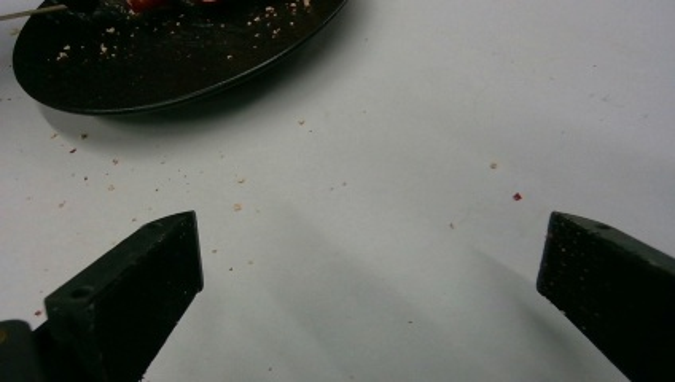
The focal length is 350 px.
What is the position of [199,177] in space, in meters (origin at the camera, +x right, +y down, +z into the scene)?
(-0.061, -0.006, 0.154)

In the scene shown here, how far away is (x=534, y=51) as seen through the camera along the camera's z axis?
0.536 feet

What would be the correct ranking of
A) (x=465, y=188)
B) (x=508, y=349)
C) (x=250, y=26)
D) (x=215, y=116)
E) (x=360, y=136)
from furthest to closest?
(x=250, y=26)
(x=215, y=116)
(x=360, y=136)
(x=465, y=188)
(x=508, y=349)

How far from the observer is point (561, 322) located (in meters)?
0.100

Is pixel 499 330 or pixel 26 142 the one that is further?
pixel 26 142

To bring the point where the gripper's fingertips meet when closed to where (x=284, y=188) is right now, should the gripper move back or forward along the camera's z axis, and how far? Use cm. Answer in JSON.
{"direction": "forward", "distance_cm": 3.1}

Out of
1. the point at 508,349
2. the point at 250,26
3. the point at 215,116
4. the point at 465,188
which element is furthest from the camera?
the point at 250,26

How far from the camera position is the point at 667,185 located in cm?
11.8

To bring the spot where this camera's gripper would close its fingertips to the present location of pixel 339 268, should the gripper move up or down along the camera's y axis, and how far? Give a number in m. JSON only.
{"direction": "down", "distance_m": 0.021}

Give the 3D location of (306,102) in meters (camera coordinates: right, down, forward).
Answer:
(-0.015, -0.043, 0.169)

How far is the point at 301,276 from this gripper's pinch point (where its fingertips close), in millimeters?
33

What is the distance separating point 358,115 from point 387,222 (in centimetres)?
5.7

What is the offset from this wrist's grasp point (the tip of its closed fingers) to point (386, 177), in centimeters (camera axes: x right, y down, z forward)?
(1.1, -1.2, 2.6)

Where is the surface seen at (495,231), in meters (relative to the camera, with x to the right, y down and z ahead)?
(0.055, 0.014, 0.118)

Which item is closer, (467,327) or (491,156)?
(467,327)

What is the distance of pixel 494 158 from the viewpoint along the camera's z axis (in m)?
0.135

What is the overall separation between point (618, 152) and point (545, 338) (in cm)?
7.8

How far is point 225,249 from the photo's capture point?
0.433ft

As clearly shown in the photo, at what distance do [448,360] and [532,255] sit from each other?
4.4 cm

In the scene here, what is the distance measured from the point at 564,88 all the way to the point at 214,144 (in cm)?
15.9

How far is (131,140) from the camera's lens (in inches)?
6.87

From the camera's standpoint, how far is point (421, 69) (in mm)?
169

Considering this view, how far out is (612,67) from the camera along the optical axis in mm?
150

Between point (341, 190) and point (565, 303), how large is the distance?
83 mm

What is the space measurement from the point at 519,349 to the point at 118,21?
279mm

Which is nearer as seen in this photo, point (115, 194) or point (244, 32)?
point (115, 194)

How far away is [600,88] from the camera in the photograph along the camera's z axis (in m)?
0.145
